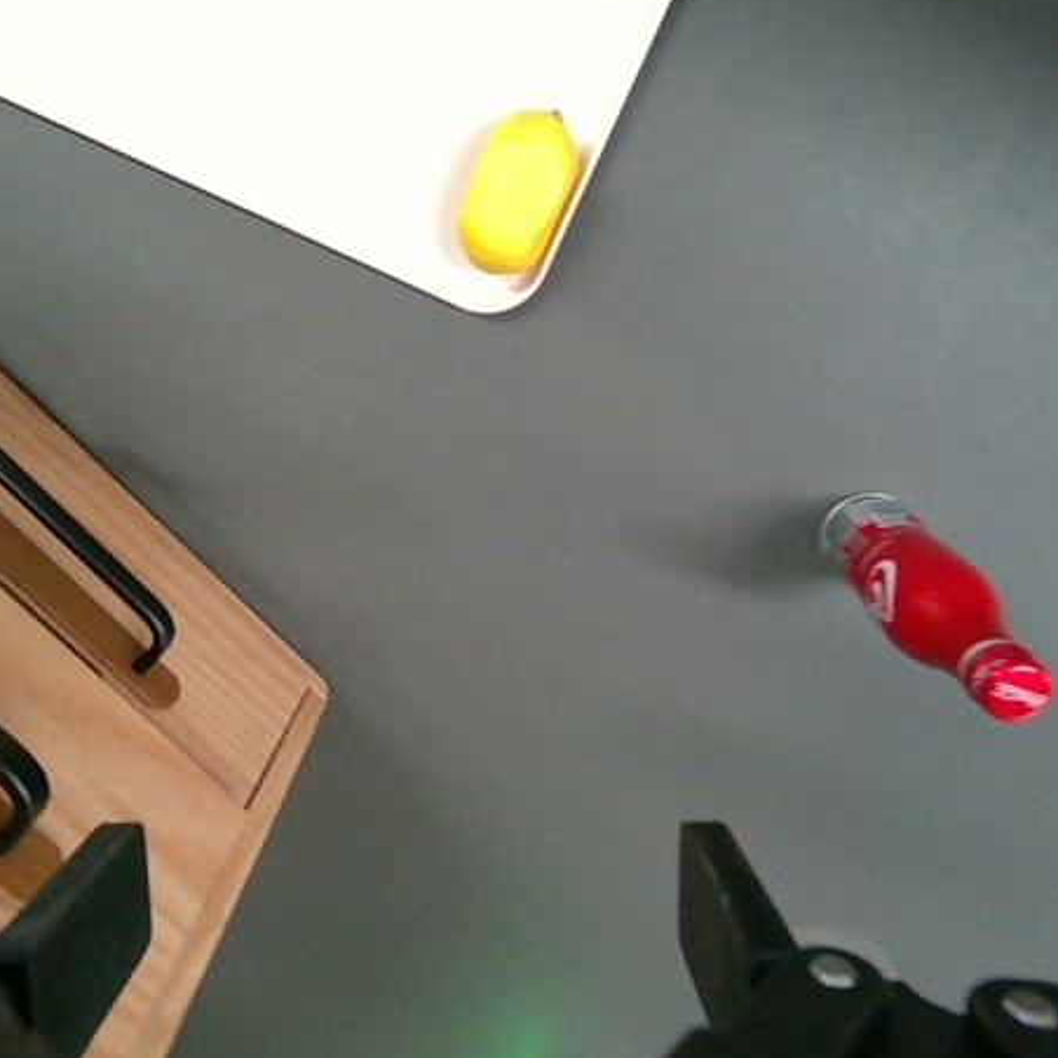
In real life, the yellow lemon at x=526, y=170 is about 8 centimeters long.
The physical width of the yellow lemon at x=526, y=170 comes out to 5 centimeters.
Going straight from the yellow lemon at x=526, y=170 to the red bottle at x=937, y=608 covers 28 centimeters.
